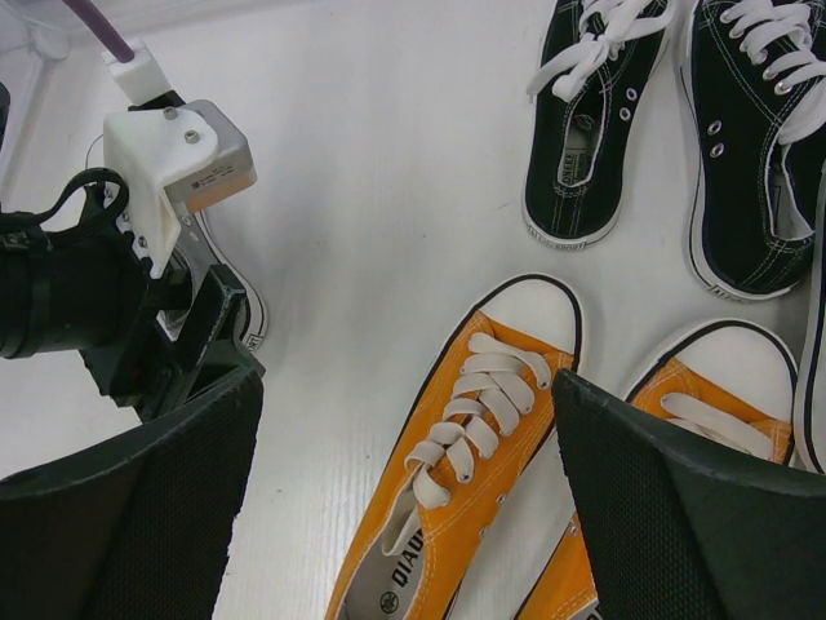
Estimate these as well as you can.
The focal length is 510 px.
If the black canvas sneaker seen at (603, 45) gets towed away from the middle of the image, which side goes first, left or right?
Answer:
right
Rejecting the object shown lower in the frame, which of the black canvas sneaker or the orange shoe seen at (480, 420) would be chosen?
Answer:
the black canvas sneaker
If you push the black canvas sneaker sideways from its left side, as seen from the camera, does it move toward the gripper or away from the gripper?
Answer:
away from the gripper
